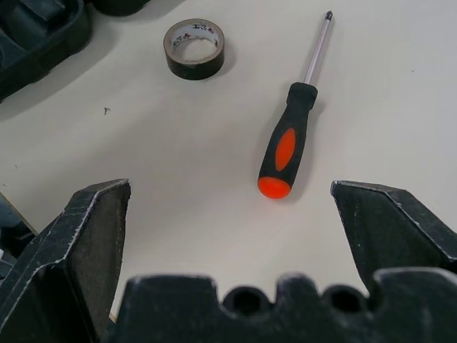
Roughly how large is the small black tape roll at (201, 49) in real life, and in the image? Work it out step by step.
Physical size ≈ 4.8 cm
Edges: (165, 49), (223, 49)
Size in pixels = 223 - 165 = 58 px
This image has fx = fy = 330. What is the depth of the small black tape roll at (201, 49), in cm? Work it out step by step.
Distance = focal length · physical size / size in pixels = 330 · 4.8 / 58 = 27.3 cm
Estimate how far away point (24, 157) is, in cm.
24.9
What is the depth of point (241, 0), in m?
0.306
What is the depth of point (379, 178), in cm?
23.2
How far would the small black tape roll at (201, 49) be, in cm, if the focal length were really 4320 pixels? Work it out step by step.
Distance = focal length · physical size / size in pixels = 4320 · 4.8 / 58 = 357.5 cm
